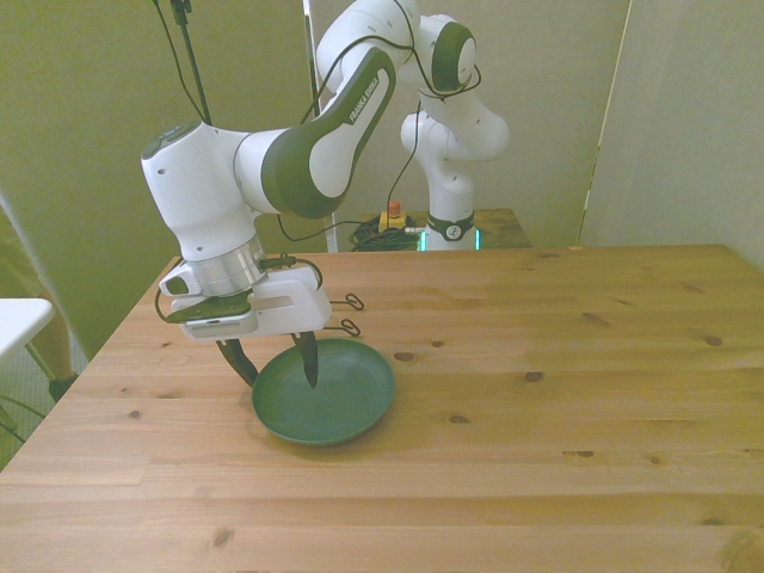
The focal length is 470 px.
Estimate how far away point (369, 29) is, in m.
0.614
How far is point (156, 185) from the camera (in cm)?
47.5
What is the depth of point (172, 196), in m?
0.475
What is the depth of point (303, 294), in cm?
53.8
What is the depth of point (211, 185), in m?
0.482
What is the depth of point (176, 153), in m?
0.461
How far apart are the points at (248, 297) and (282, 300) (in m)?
0.043
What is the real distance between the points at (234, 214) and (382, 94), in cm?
23.6
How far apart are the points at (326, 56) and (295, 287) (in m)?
0.311
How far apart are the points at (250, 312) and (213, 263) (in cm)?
8.5
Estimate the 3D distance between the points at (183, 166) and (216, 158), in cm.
3.7
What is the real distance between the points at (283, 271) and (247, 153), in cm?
13.6
